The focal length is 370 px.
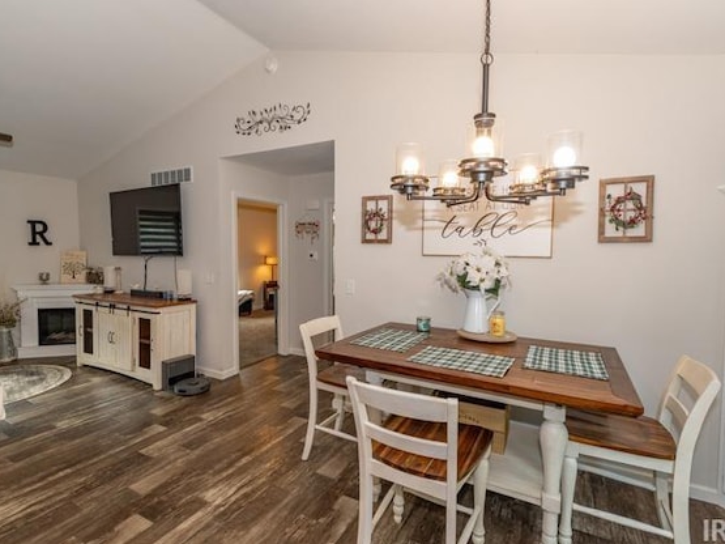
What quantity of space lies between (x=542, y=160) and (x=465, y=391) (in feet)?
4.49

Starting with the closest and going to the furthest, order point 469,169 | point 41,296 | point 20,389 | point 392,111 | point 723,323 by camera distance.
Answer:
point 469,169 < point 723,323 < point 392,111 < point 20,389 < point 41,296

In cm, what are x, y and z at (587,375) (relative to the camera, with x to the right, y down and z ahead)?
(105, 49, 170)

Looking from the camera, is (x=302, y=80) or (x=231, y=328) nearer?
(x=302, y=80)

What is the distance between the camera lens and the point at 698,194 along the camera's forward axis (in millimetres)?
2068

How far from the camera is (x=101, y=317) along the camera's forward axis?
422 cm

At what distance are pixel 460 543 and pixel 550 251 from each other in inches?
70.3

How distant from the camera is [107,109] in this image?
392 centimetres

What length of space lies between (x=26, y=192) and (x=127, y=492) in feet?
15.2

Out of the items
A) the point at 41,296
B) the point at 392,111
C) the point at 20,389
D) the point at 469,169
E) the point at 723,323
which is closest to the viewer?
the point at 469,169

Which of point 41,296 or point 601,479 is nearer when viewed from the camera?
point 601,479

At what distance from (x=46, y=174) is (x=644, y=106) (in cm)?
653

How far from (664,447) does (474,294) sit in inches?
44.5

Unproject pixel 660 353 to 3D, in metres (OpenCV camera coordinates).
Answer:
(1.82, 0.50, 2.21)

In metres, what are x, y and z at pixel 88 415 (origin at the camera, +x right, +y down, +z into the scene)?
(-2.32, 1.22, 3.18)

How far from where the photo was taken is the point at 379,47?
9.40ft

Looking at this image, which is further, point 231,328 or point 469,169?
point 231,328

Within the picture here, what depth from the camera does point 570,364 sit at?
1.88 meters

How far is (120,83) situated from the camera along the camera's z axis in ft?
11.8

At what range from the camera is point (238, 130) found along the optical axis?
12.3 ft

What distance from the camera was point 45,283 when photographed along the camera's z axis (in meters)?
5.00

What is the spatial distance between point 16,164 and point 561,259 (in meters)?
6.11

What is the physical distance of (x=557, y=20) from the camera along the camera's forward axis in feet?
6.74
